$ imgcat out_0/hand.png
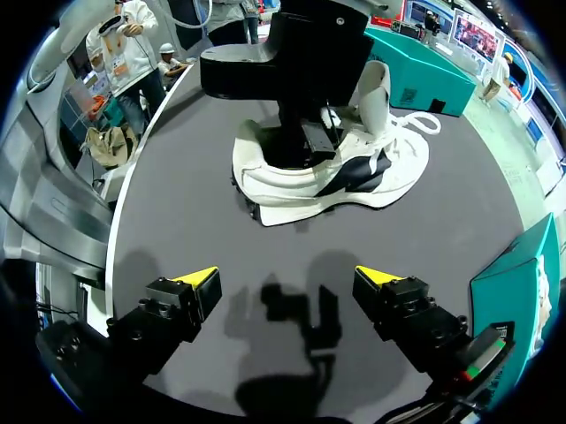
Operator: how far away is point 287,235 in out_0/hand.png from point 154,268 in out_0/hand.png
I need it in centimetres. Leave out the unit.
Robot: 21.4
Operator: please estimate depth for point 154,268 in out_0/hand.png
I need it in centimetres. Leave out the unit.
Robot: 22.2
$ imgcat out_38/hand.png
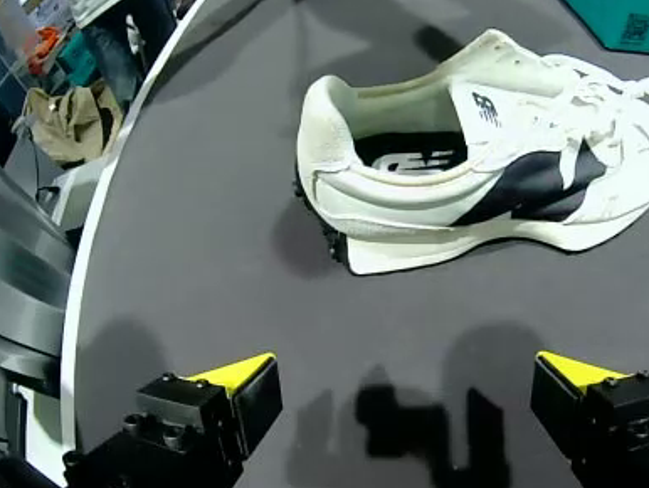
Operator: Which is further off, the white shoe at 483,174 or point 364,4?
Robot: point 364,4
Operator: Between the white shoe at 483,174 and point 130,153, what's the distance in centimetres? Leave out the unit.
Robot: 41.3
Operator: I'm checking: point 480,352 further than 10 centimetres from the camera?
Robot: yes
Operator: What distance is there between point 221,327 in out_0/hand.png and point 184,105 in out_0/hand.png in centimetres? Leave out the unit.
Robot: 53.0
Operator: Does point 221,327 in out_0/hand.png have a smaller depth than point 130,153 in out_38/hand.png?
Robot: yes
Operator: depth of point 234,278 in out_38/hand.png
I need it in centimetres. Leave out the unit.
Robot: 27.3
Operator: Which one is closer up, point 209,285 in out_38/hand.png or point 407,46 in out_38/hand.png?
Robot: point 209,285 in out_38/hand.png
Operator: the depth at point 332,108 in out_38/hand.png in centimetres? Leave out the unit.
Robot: 16.1
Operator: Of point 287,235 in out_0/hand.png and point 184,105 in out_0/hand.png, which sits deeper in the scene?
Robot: point 184,105 in out_0/hand.png
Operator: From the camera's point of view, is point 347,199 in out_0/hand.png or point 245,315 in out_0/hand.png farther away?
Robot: point 347,199 in out_0/hand.png
